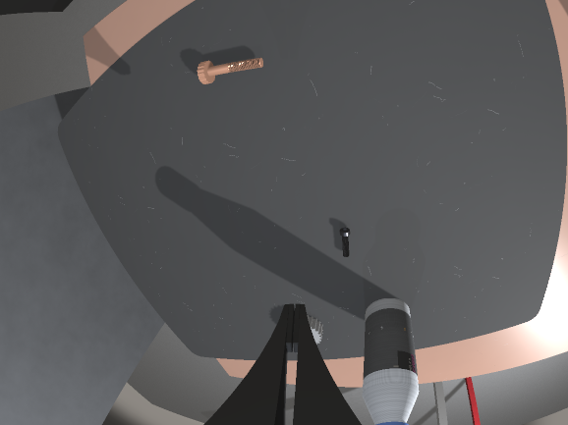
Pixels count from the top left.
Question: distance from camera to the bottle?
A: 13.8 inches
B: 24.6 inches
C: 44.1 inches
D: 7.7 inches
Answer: D

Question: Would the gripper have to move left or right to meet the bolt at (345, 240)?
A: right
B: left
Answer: A

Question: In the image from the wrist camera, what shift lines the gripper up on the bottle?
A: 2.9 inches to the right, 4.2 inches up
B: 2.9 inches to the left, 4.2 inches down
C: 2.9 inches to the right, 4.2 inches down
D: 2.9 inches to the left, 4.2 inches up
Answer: C

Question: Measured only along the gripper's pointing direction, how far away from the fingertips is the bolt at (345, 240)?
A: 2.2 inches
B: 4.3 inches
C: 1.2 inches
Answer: B

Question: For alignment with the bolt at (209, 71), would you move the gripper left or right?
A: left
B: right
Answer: A

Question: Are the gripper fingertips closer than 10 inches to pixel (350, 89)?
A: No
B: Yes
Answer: B

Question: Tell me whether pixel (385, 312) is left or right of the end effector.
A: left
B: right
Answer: B

